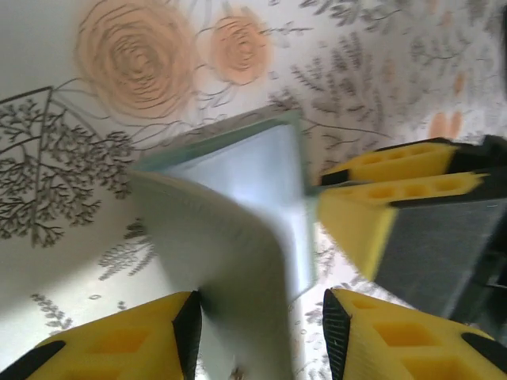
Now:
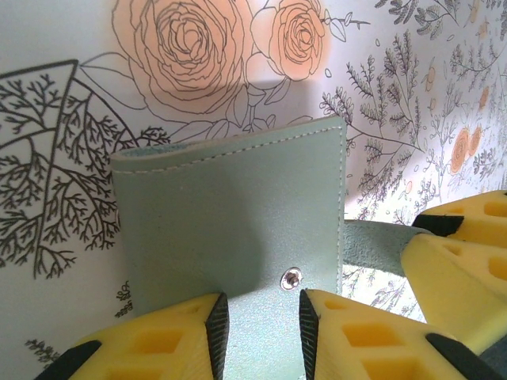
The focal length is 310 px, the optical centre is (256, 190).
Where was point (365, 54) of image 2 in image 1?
[311, 55]
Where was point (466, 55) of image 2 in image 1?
[429, 45]
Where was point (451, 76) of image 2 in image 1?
[414, 66]
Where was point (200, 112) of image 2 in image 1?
[155, 116]
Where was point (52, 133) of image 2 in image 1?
[38, 140]
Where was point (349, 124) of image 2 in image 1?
[302, 118]
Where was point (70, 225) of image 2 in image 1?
[57, 207]
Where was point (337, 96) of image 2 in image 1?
[285, 94]
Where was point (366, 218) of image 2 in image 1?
hidden
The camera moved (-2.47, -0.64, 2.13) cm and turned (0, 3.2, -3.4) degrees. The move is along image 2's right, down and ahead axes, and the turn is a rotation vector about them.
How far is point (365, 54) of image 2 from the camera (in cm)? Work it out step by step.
Same point in image 1: (311, 55)
Lens distortion: small
With the camera's turn undone = (311, 55) rotated by (0, -3.2, 3.4) degrees = (301, 59)
Disparity in x = 301 - 365 = -64 px
Pixels from centre = 301 - 256 = 45 px
Depth = (focal length · move right - pixels from centre · move ahead) / disparity = (310 · (-2.47) - 45 · 2.13) / (-64) = (-765.7 - 95.85) / (-64) = -861.55 / (-64) = 13.5 cm
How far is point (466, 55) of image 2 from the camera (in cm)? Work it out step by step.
Same point in image 1: (429, 45)
Lens distortion: small
With the camera's turn undone = (429, 45) rotated by (0, -3.2, 3.4) degrees = (415, 59)
Disparity in x = 415 - 466 = -51 px
Pixels from centre = 415 - 256 = 159 px
Depth = (focal length · move right - pixels from centre · move ahead) / disparity = (310 · (-2.47) - 159 · 2.13) / (-51) = (-765.7 - 338.67) / (-51) = -1104.37 / (-51) = 21.7 cm
